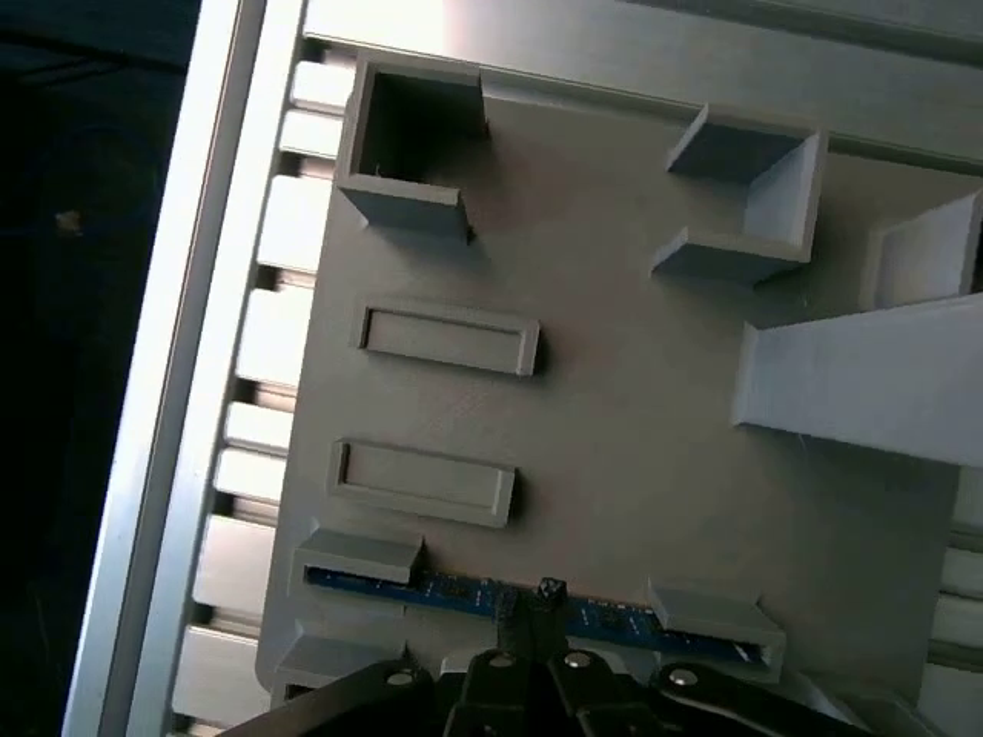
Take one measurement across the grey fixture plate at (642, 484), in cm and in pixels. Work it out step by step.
Actual span ≈ 15.7 cm
Edge pixels: (604, 596), (644, 115)
Span in the image = √((644 - 604)² + (596 - 115)²) = 483 px
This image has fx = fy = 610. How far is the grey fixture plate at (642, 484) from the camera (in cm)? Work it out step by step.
Depth = focal length × actual span / span in the image = 610 × 15.7 / 483 = 19.8 cm
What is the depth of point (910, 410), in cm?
11.2
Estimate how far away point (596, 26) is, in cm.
20.2
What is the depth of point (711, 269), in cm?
18.2
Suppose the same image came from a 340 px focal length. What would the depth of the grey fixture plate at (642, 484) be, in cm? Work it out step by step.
Depth = focal length × actual span / span in the image = 340 × 15.7 / 483 = 11.1 cm
